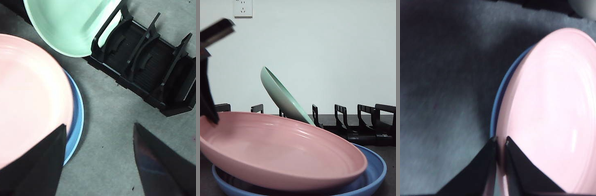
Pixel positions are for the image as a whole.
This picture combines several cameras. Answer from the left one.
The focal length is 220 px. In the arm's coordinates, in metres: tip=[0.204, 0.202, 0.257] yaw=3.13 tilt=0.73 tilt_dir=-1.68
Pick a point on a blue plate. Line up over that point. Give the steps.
Blue plate: pixel (75, 122)
Spot straight below the gripper: (85, 149)
Offset right in the image: about -0.017 m
Offset up in the image: about 0.038 m
Image right, in the arm's axes = (cos(yaw), sin(yaw)) = (cos(3.13), sin(3.13)) = (-1.000, 0.012)
Image up, in the arm's axes = (-sin(yaw), cos(yaw)) = (-0.012, -1.000)
Move = offset right * image right + offset up * image up = -0.017 * (-1.000, 0.012) + 0.038 * (-0.012, -1.000) = (0.017, -0.038) m
Goal = tip + move = (0.204, 0.202) + (0.017, -0.038) = (0.221, 0.164) m
Distance to move = sqrt(0.017^2 + (-0.038)^2) = 0.042 m
Already lined up (within 0.02 m)? 0.042 >= 0.02, so no
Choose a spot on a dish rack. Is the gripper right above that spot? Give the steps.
Dish rack: pixel (159, 68)
Spot straight below the gripper: (85, 149)
Offset right in the image: about 0.127 m
Offset up in the image: about 0.138 m
Image right, in the arm's axes = (cos(yaw), sin(yaw)) = (cos(3.13), sin(3.13)) = (-1.000, 0.012)
Image up, in the arm's axes = (-sin(yaw), cos(yaw)) = (-0.012, -1.000)
Move = offset right * image right + offset up * image up = 0.127 * (-1.000, 0.012) + 0.138 * (-0.012, -1.000) = (-0.129, -0.136) m
Goal = tip + move = (0.204, 0.202) + (-0.129, -0.136) = (0.075, 0.066) m
Distance to move = sqrt((-0.129)^2 + (-0.136)^2) = 0.187 m
Lined up (within 0.02 m)? 0.187 >= 0.02, so no
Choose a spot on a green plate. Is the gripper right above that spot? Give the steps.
Green plate: pixel (71, 4)
Spot straight below the gripper: (85, 149)
Offset right in the image: about -0.030 m
Offset up in the image: about 0.210 m
Image right, in the arm's axes = (cos(yaw), sin(yaw)) = (cos(3.13), sin(3.13)) = (-1.000, 0.012)
Image up, in the arm's axes = (-sin(yaw), cos(yaw)) = (-0.012, -1.000)
Move = offset right * image right + offset up * image up = -0.030 * (-1.000, 0.012) + 0.210 * (-0.012, -1.000) = (0.027, -0.210) m
Goal = tip + move = (0.204, 0.202) + (0.027, -0.210) = (0.231, -0.008) m
Distance to move = sqrt(0.027^2 + (-0.210)^2) = 0.212 m
Lined up (within 0.02 m)? 0.212 >= 0.02, so no
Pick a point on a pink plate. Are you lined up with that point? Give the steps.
Pink plate: pixel (2, 103)
Spot straight below the gripper: (85, 149)
Offset right in the image: about -0.123 m
Offset up in the image: about 0.061 m
Image right, in the arm's axes = (cos(yaw), sin(yaw)) = (cos(3.13), sin(3.13)) = (-1.000, 0.012)
Image up, in the arm's axes = (-sin(yaw), cos(yaw)) = (-0.012, -1.000)
Move = offset right * image right + offset up * image up = -0.123 * (-1.000, 0.012) + 0.061 * (-0.012, -1.000) = (0.122, -0.062) m
Goal = tip + move = (0.204, 0.202) + (0.122, -0.062) = (0.326, 0.140) m
Distance to move = sqrt(0.122^2 + (-0.062)^2) = 0.137 m
Lined up (within 0.02 m)? 0.137 >= 0.02, so no
